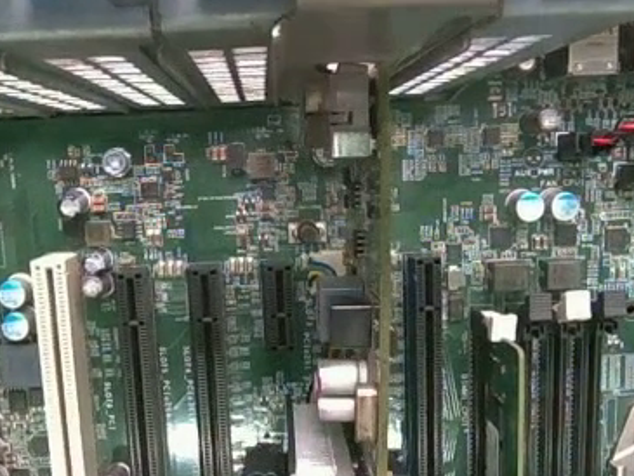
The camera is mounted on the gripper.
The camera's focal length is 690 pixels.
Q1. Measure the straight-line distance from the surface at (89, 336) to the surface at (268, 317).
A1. 5.2 centimetres.

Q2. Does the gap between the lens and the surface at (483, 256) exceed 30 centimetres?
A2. No.

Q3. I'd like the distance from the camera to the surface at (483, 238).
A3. 20.0 centimetres.

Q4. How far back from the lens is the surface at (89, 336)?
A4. 19.3 centimetres.

